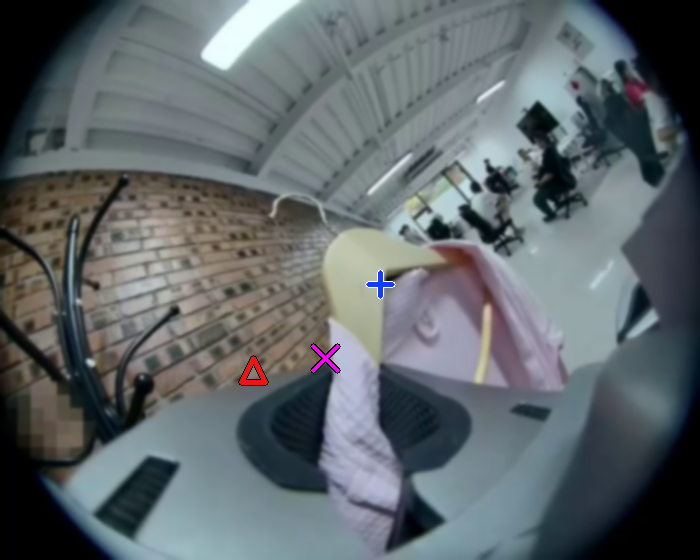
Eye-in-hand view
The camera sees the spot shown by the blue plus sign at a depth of 12.1cm.
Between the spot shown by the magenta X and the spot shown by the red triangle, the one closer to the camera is the spot shown by the red triangle.
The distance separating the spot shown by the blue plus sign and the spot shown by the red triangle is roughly 79.0cm.
